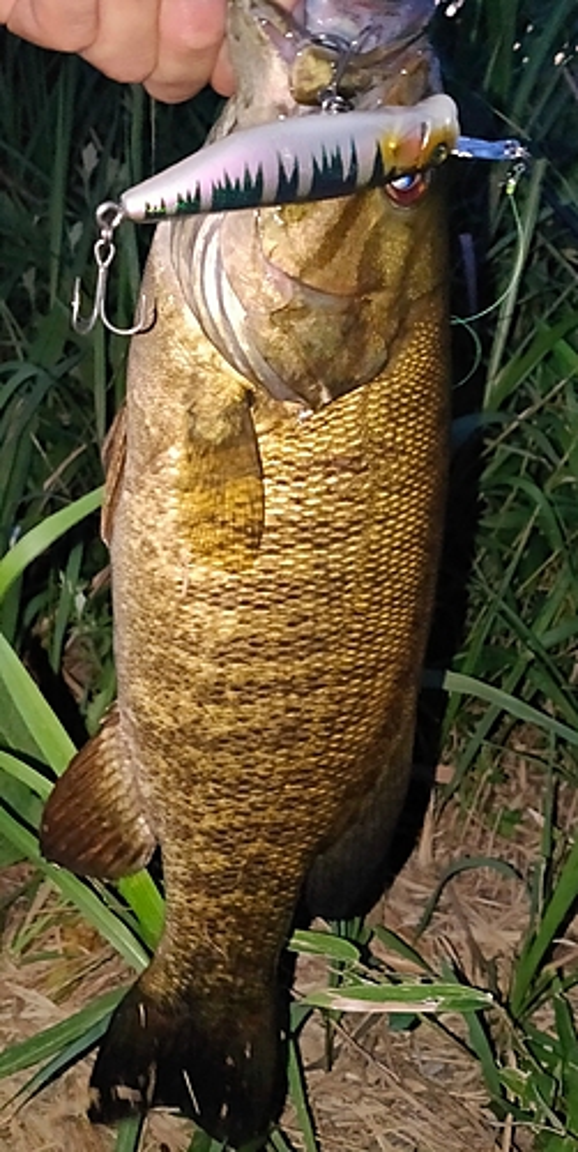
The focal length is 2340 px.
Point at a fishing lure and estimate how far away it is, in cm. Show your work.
Location: (293, 173)
Edge pixels: (100, 233), (514, 141)
Apparent span = √((514 − 100)² + (233 − 141)²) = 424 px
Actual span ≈ 12.5 cm
Distance from the camera = focal length × actual span / apparent span = 2340 × 12.5 / 424 = 69.0 cm
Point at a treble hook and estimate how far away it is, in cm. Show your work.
Location: (102, 277)
Edge pixels: (104, 326), (107, 201)
Apparent span = √((107 − 104)² + (326 − 201)²) = 125 px
Actual span ≈ 3.9 cm
Distance from the camera = focal length × actual span / apparent span = 2340 × 3.9 / 125 = 73.0 cm
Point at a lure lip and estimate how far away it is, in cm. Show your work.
Location: (491, 150)
Edge pixels: (454, 148), (530, 155)
Apparent span = √((530 − 454)² + (155 − 148)²) = 76 px
Actual span ≈ 2.6 cm
Distance from the camera = focal length × actual span / apparent span = 2340 × 2.6 / 76 = 80.1 cm
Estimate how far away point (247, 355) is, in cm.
80.4
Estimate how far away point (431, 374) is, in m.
0.846
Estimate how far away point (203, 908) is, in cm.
98.6
